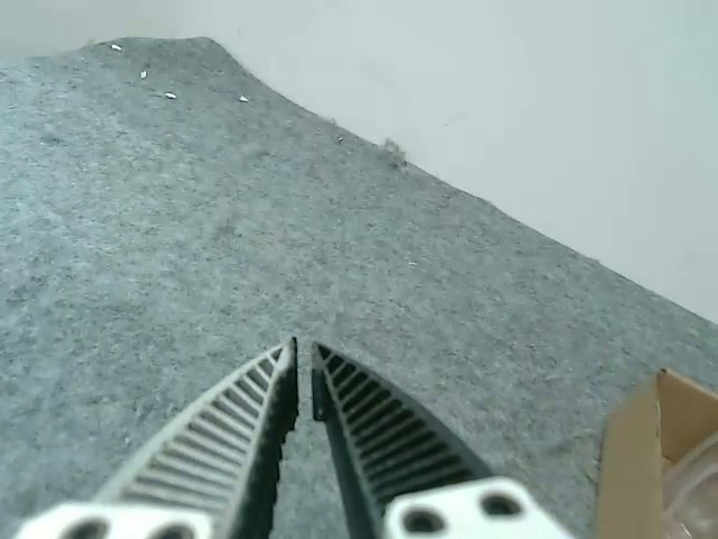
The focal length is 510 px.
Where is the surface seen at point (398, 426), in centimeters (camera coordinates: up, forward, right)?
(-2.9, 9.6, 0.8)

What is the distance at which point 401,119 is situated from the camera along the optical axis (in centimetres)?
49.0

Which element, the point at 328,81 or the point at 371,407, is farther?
the point at 328,81

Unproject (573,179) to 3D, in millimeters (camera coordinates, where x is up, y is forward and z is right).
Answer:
(82, 445, 191)

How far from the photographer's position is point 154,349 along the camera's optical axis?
0.223 meters

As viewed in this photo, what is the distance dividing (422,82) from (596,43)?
0.149 metres

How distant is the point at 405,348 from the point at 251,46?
36.6cm

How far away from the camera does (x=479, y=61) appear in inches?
17.46

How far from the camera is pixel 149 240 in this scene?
0.872ft

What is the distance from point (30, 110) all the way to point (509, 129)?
369 mm

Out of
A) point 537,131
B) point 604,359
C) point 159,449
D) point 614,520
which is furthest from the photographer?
point 537,131

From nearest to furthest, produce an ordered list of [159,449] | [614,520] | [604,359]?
[159,449]
[614,520]
[604,359]

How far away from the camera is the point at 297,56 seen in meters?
0.497

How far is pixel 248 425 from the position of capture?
0.314 ft

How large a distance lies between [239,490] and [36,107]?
32.9 centimetres

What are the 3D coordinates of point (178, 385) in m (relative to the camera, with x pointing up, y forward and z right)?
(-0.048, 0.215, -0.075)

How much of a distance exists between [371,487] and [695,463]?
248 mm

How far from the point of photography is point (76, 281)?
23.7 centimetres

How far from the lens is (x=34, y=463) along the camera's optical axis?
0.180m

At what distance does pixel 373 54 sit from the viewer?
48.8 centimetres

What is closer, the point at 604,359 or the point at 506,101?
the point at 604,359

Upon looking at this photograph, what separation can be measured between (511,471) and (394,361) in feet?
0.241
